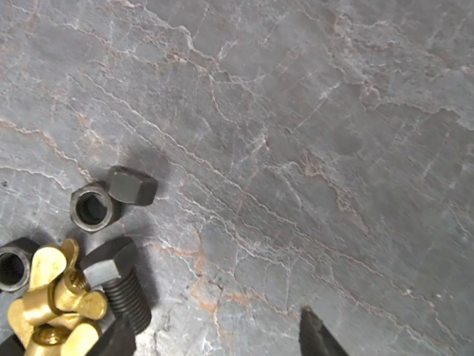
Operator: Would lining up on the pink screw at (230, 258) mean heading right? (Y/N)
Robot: No pink screw in view, so I can't say.
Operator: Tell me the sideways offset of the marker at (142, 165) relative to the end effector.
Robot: I can't see the marker here.
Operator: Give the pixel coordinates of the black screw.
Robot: (120, 285)
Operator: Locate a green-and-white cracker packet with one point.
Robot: I don't see a green-and-white cracker packet.
